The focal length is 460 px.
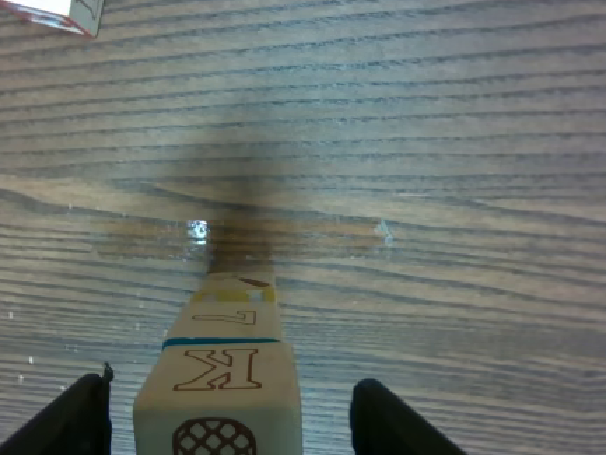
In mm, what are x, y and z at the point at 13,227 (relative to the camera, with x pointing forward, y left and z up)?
(187, 129, 0)

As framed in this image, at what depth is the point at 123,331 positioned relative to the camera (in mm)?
197

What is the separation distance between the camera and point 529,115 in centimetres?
20.1

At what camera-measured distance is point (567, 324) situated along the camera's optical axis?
0.701ft

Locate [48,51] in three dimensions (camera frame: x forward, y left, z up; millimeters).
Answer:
(179, 107, 75)

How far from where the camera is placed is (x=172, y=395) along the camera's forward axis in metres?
0.081

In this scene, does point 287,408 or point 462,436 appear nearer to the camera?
point 287,408

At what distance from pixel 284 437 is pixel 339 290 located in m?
0.125

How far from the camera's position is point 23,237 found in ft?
0.615

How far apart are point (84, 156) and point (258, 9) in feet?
0.313

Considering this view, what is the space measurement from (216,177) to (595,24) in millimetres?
164

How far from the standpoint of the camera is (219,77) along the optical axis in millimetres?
187

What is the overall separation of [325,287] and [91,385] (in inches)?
5.17

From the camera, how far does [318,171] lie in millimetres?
196

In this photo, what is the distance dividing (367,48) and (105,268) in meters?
0.146

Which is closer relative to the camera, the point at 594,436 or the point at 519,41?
the point at 519,41

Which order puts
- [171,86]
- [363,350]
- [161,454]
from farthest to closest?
[363,350] > [171,86] > [161,454]

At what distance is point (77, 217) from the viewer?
0.619 feet

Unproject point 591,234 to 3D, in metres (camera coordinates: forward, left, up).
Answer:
(0.209, -0.121, -0.003)

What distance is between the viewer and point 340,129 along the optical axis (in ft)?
0.638

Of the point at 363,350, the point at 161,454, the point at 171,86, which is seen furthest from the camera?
the point at 363,350

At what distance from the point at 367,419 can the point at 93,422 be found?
2.02 inches

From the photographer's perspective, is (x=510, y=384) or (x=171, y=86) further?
(x=510, y=384)
